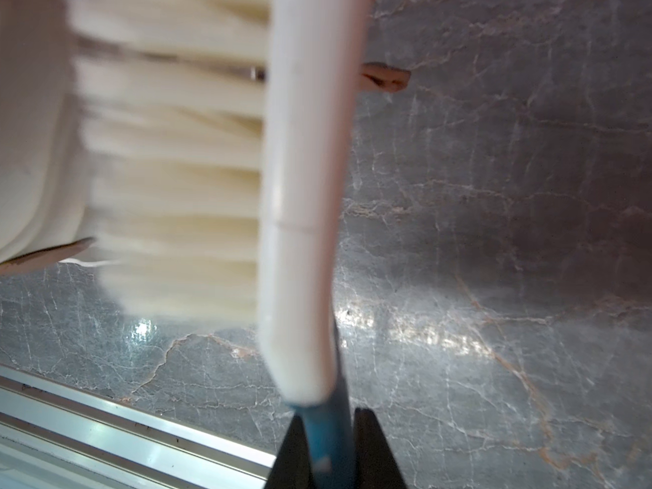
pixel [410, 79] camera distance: 16.1cm
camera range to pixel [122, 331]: 22.6cm
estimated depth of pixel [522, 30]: 14.7cm
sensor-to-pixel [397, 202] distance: 17.1cm
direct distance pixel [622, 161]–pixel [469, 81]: 7.5cm
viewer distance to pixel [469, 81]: 15.5cm
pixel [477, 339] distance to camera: 17.2cm
